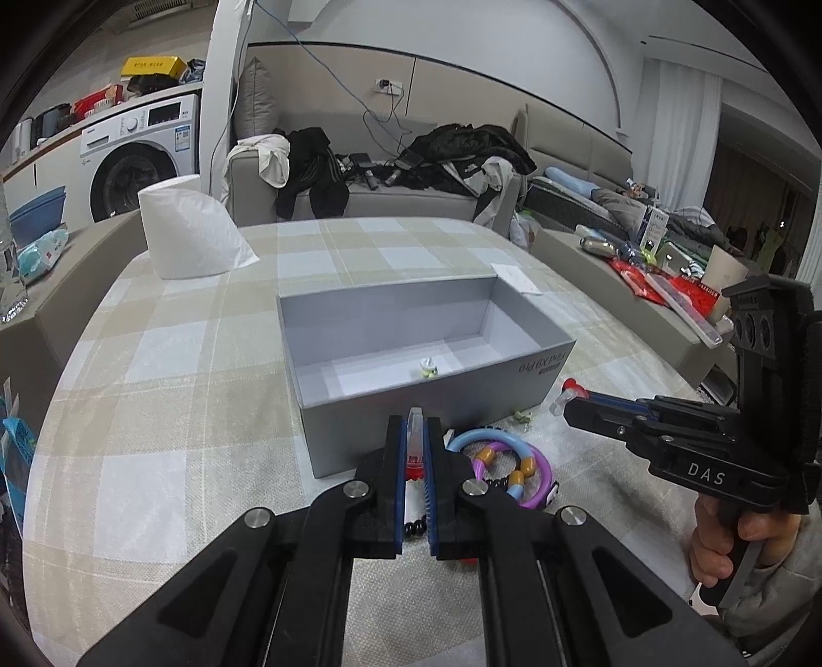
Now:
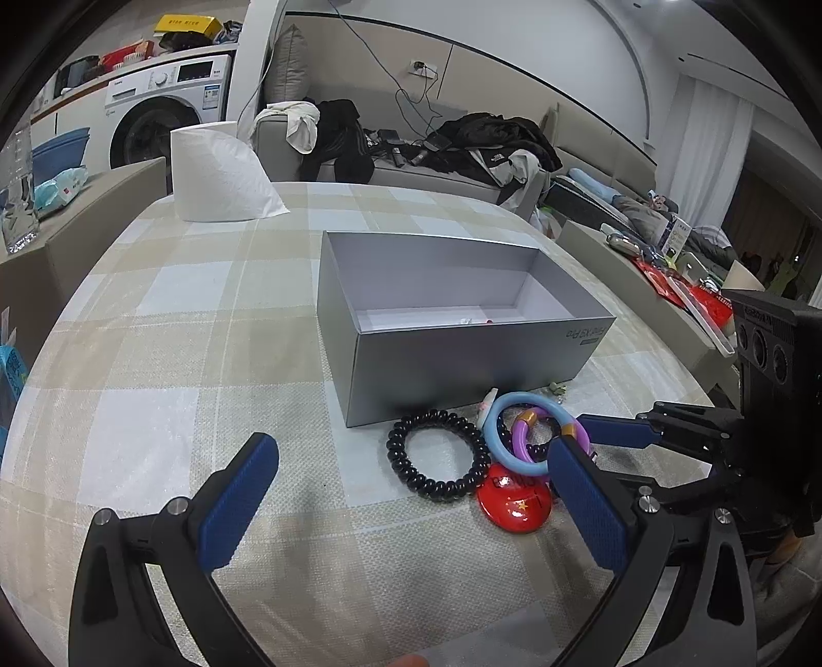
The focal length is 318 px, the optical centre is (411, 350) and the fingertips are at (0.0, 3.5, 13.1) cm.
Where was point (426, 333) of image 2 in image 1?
[370, 397]
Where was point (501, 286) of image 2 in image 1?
[464, 316]
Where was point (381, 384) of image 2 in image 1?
[336, 442]
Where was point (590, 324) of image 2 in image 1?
[547, 353]
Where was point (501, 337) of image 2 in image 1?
[451, 385]
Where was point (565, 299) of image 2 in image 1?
[527, 326]
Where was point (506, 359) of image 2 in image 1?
[461, 402]
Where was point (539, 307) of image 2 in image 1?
[504, 334]
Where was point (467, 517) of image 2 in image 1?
[429, 553]
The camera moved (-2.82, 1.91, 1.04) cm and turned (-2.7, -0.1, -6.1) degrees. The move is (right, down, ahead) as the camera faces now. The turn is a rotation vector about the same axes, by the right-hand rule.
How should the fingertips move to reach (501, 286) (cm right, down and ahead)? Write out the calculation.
In image 1: (464, 316)
Lens distortion: too large to triangulate
Estimated depth ~ 26.5 cm
Right of the camera ~ 7.9 cm
Down from the camera ~ -5.6 cm
From the fingertips = (right, down, depth) - fingertips = (7.9, -5.6, 26.5) - (0.0, 3.5, 13.1) = (7.9, -9.1, 13.4) cm
Between the fingers? no
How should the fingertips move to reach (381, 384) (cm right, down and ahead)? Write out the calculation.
In image 1: (336, 442)
Lens distortion: too large to triangulate
Estimated depth ~ 14.2 cm
Right of the camera = (x - centre x) * depth / focal length = (381 - 411) * 14.2 / 318 = -1.3 cm
Down from the camera = (y - centre y) * depth / focal length = (384 - 350) * 14.2 / 318 = 1.5 cm
From the fingertips = (right, down, depth) - fingertips = (-1.3, 1.5, 14.2) - (0.0, 3.5, 13.1) = (-1.3, -2.0, 1.1) cm
Between the fingers? no
